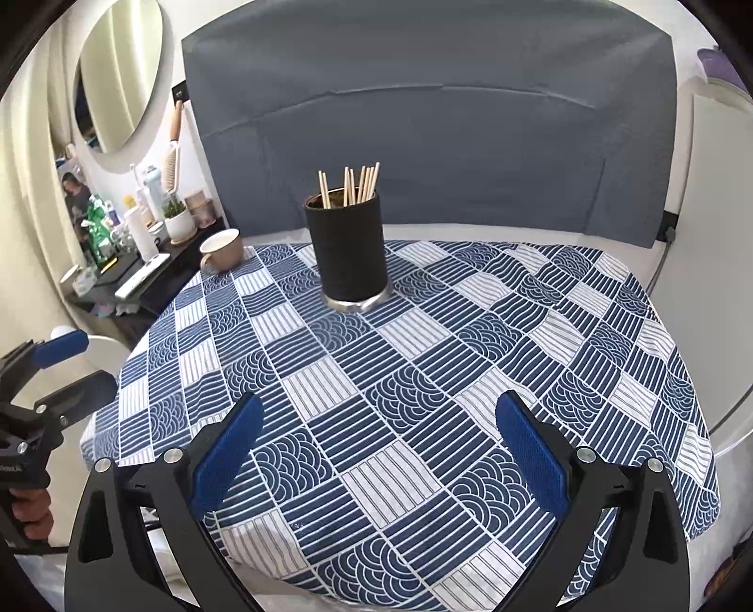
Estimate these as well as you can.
[request] Quick one: the dark holder at column 346, row 237 wider than 0.05 m? Return a boolean.
[reply] true
[request] Which way sideways should the beige mug move so that it sits halfway across the photo horizontally?
[reply] right
[request] How does the dark holder at column 346, row 237 compare with the beige mug in distance from the camera? Answer farther or closer.
[reply] closer
